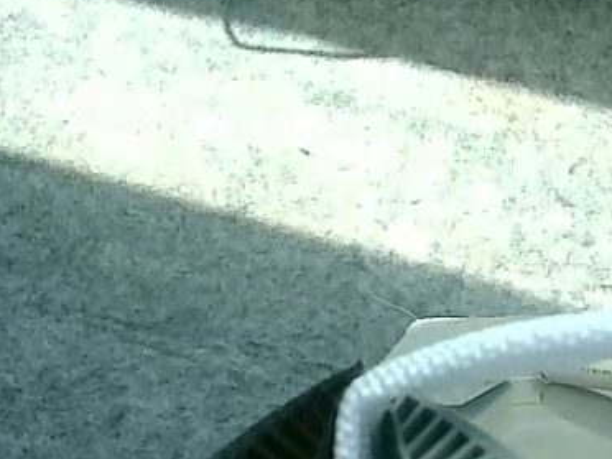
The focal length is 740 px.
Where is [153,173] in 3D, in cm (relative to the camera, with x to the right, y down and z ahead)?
(-6.4, -2.3, 32.5)

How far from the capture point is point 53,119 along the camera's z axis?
13.29 inches

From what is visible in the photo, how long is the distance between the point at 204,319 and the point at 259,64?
0.375 ft

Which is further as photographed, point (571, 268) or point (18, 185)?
point (18, 185)

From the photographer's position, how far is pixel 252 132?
0.326 metres

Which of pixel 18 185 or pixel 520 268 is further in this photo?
pixel 18 185

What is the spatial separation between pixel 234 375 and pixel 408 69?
151 millimetres

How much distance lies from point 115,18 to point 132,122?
50mm

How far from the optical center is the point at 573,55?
0.321 metres

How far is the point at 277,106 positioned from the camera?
1.077ft

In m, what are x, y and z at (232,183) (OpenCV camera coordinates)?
(-0.031, -0.019, 0.320)

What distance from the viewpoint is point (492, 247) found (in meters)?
0.300

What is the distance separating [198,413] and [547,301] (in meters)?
0.146

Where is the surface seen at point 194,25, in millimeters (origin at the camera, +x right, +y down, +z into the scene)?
(-48, -90, 343)

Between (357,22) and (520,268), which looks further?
(357,22)

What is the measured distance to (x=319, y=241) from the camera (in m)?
0.309

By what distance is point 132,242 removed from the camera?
0.318 m

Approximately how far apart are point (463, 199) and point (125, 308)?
145mm

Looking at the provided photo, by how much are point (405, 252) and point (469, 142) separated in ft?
0.184

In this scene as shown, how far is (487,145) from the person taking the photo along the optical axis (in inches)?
12.32

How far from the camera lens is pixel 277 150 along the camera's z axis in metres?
0.322
